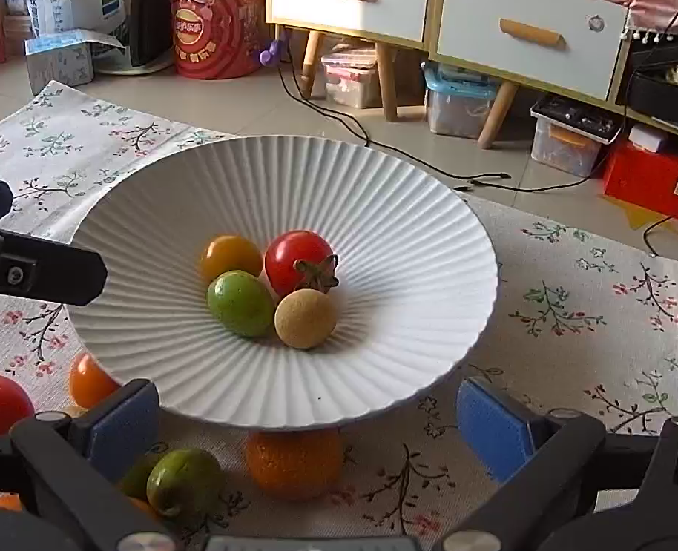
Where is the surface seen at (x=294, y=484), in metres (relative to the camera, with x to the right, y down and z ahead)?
(-0.016, 0.077, 0.193)

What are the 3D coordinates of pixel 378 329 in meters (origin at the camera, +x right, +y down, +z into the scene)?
(0.018, 0.025, 0.255)

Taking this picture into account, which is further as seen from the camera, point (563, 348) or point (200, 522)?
point (563, 348)

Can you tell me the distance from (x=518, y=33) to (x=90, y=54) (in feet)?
3.602

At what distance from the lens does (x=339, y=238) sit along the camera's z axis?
0.311 m

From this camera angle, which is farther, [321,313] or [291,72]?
[291,72]

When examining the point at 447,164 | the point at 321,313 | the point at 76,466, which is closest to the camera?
the point at 76,466

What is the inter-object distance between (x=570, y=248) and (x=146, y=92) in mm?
1230

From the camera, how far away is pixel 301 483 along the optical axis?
19.3cm

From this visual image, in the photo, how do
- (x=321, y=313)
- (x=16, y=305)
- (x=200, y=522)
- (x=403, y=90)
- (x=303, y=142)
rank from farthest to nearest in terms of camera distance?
1. (x=403, y=90)
2. (x=303, y=142)
3. (x=16, y=305)
4. (x=321, y=313)
5. (x=200, y=522)

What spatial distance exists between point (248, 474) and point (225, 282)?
89 millimetres

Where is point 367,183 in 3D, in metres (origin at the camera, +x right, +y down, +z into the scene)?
(0.017, -0.054, 0.322)

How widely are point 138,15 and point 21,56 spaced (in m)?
0.626

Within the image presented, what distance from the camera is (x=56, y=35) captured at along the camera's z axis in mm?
1323

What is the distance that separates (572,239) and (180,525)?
28.9cm

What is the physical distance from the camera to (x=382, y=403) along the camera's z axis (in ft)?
0.647

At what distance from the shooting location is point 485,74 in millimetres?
1126

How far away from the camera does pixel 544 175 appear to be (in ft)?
3.572

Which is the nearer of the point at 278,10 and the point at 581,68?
the point at 581,68

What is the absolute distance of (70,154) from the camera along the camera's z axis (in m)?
0.396

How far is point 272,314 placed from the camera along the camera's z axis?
256 millimetres

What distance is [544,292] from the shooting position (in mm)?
306

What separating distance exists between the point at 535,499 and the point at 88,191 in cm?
36.2
